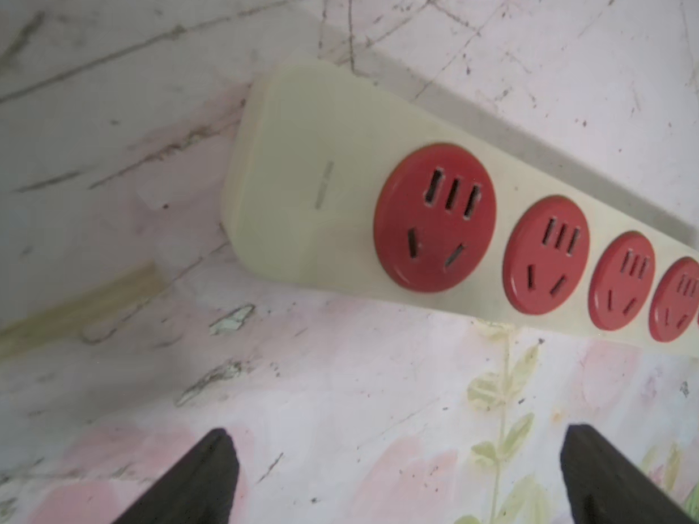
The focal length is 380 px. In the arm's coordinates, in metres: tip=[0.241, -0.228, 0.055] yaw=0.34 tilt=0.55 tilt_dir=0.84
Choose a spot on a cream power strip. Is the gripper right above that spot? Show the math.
Cream power strip: pixel (371, 204)
Going straight down, the gripper lands at: (343, 365)
Error right in the picture ≈ -0.003 m
Error up in the picture ≈ 0.056 m
Picture right, in the arm's axes = (cos(yaw), sin(yaw)) = (cos(0.34), sin(0.34)) = (0.943, 0.333)
Picture up, in the arm's axes = (-sin(yaw), cos(yaw)) = (-0.333, 0.943)
Move = error right · picture right + error up · picture up = -0.003 · (0.943, 0.333) + 0.056 · (-0.333, 0.943) = (-0.021, 0.052) m
Target = tip + move = (0.241, -0.228) + (-0.021, 0.052) = (0.220, -0.176) m
Length of the move = √((-0.021)² + 0.052²) = 0.056 m
Lined up (within 0.02 m)? 0.056 ≥ 0.02, so no
